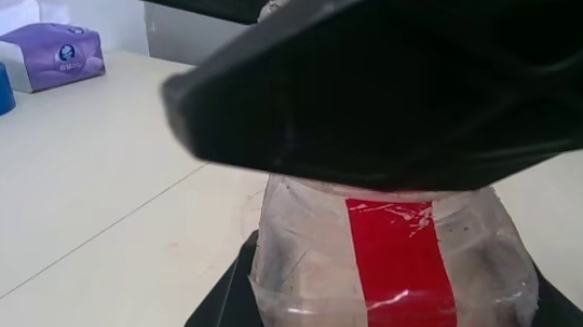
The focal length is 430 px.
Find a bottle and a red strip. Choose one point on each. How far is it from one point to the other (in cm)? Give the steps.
Bottle: at (396, 298), depth ≈ 5.6 cm
Red strip: at (400, 260), depth ≈ 5.9 cm
Difference in the image plane ≈ 0.5 cm
Depth difference = 5.9 - 5.6 = 0.3 cm
Total distance = √(difference in the image plane² + depth difference²) = √(0.5² + 0.3²) = 0.6 cm
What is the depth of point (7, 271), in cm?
25.7
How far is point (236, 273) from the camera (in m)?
0.070
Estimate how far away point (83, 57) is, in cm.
57.4
